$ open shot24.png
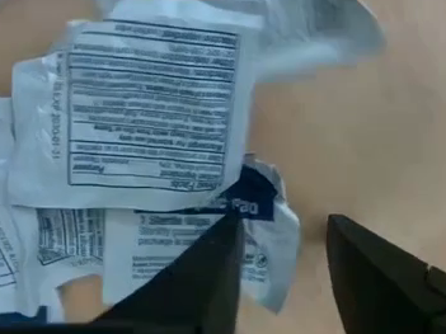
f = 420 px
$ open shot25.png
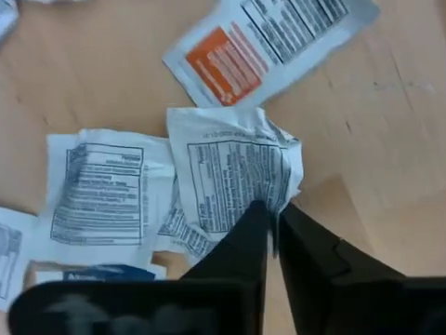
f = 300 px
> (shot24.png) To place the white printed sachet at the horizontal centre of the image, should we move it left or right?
right
